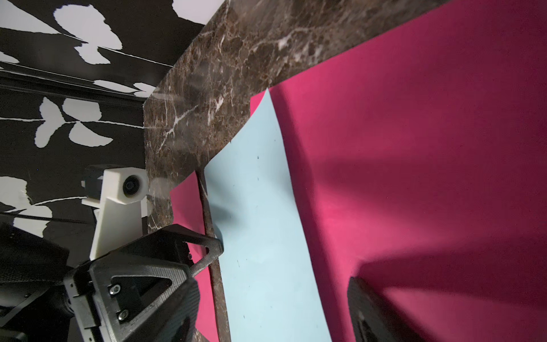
Would a 1.6 inches advance of the gripper leave its fingertips short of the spot where they're even with the paper at column 274, row 308? Answer yes or no.
no

Is it true that the paper at column 274, row 308 is within 1.6 inches of the gripper's pointing axis? Answer yes or no.
no

